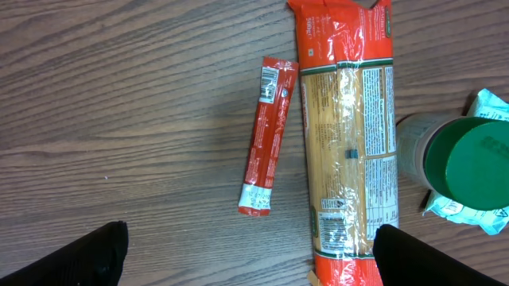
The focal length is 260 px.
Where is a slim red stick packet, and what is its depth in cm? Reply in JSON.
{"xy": [280, 70], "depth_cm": 24.1}
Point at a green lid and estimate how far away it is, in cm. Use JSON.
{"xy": [467, 158], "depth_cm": 17.8}
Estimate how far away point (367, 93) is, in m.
0.213
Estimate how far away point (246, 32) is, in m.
0.243
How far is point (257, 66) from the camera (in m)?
0.248
